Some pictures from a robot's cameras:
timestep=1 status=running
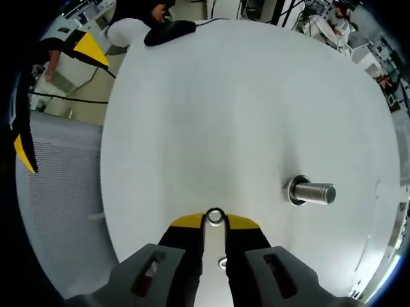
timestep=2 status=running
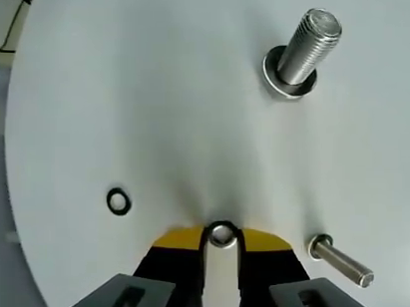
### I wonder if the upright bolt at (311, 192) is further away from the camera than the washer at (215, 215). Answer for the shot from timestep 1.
No

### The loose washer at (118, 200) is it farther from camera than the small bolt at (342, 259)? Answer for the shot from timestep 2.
Yes

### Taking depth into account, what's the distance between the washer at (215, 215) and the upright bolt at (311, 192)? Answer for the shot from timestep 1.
4 inches

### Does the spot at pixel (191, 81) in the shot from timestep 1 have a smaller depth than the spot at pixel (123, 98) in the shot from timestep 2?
No

